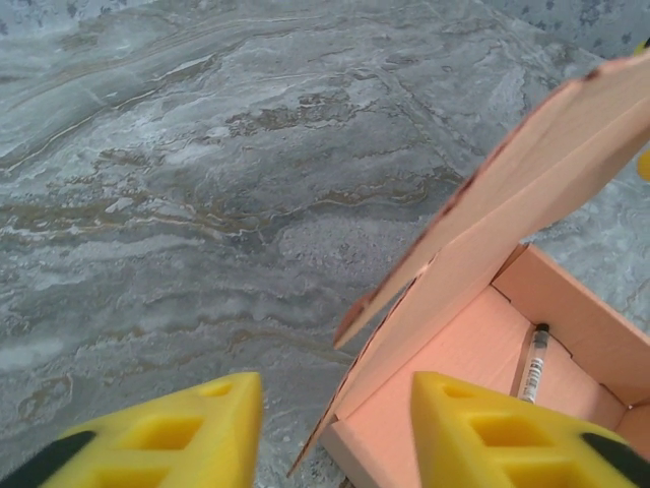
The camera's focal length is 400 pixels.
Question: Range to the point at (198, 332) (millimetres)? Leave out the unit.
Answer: 204

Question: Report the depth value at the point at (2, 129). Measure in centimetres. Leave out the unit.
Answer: 26.2

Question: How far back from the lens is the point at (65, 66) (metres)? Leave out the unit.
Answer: 0.313

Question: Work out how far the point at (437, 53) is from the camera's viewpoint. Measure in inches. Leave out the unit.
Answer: 17.6

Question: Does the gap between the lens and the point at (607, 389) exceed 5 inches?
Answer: yes

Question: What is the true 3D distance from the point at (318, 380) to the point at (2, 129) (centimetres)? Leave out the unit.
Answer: 26.4

